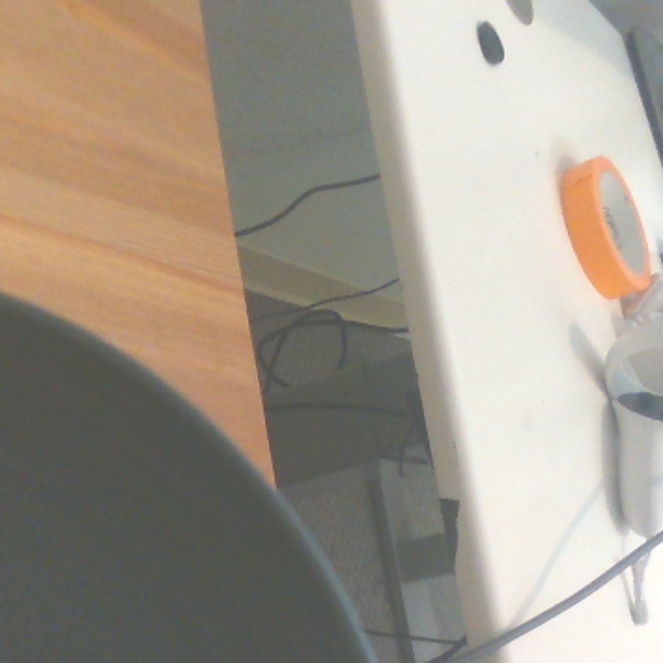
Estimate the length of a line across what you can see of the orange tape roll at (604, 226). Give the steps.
Real size ≈ 10.4 cm
Edge pixels: (583, 163), (628, 296)
Size in pixels = √((628 - 583)² + (296 - 163)²) = 140 px
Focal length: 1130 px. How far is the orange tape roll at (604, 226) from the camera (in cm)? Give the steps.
Distance from the camera = focal length · real size / size in pixels = 1130 · 10.4 / 140 = 83.9 cm
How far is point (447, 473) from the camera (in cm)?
59.4
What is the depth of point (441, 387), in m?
0.602
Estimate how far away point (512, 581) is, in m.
0.596
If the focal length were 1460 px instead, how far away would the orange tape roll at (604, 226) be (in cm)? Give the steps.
Distance from the camera = focal length · real size / size in pixels = 1460 · 10.4 / 140 = 108.5 cm
